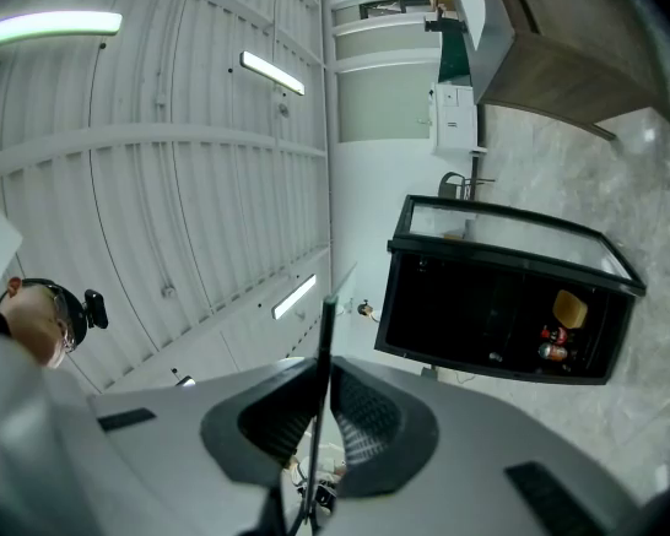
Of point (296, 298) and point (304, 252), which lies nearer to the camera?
Point (296, 298)
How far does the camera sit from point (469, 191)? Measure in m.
Roughly 2.46 m
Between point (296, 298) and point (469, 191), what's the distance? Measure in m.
Roughly 3.21 m
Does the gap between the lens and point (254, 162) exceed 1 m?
Yes
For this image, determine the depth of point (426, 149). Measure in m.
Roughly 2.64 m
